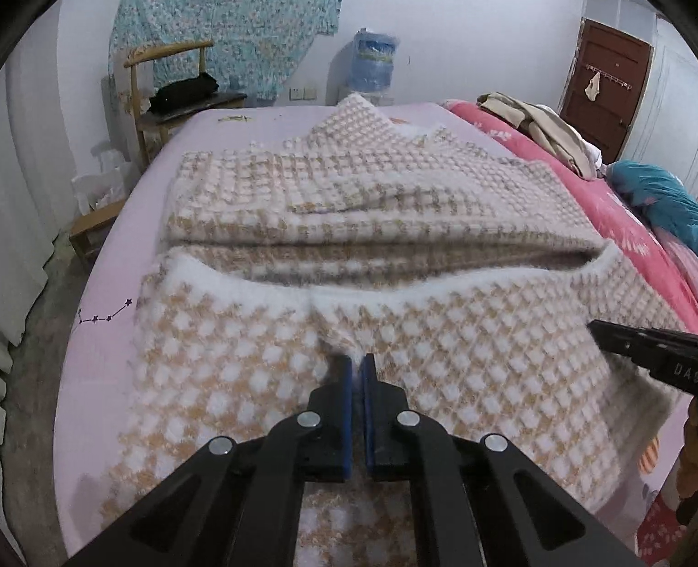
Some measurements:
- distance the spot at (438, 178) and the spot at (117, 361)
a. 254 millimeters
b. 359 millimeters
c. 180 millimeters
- a
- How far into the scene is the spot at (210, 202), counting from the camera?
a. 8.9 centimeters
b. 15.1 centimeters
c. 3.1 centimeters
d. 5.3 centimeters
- b
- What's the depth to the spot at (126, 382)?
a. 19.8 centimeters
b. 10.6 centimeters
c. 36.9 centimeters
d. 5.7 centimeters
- b
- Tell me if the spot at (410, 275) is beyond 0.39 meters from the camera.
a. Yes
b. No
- b
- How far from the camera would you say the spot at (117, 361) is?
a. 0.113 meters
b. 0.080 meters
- a
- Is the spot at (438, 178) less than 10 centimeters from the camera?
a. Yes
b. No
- b
